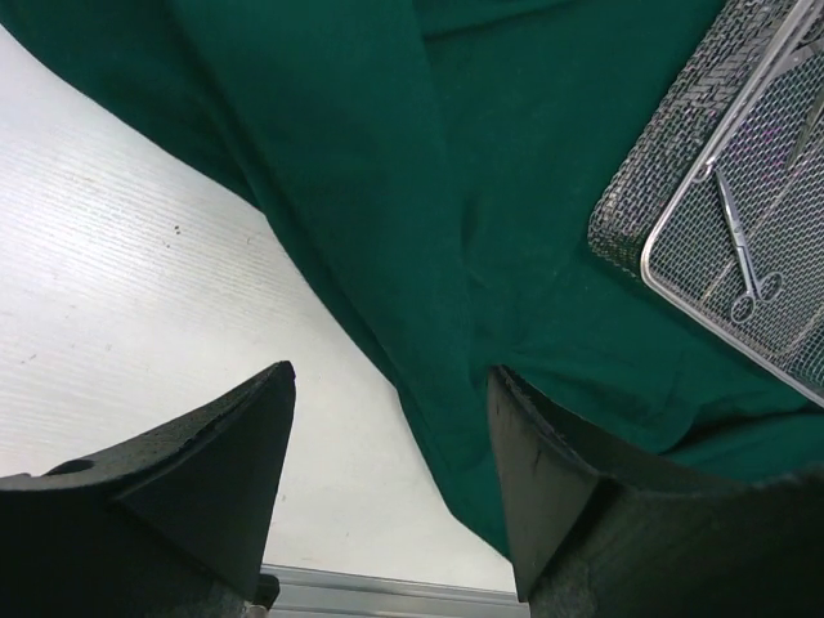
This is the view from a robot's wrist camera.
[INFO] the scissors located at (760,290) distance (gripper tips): 17.5in
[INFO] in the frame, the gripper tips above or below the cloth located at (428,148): below
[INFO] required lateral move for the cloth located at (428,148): right
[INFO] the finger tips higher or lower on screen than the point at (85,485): higher
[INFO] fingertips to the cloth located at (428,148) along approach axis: 6.6in
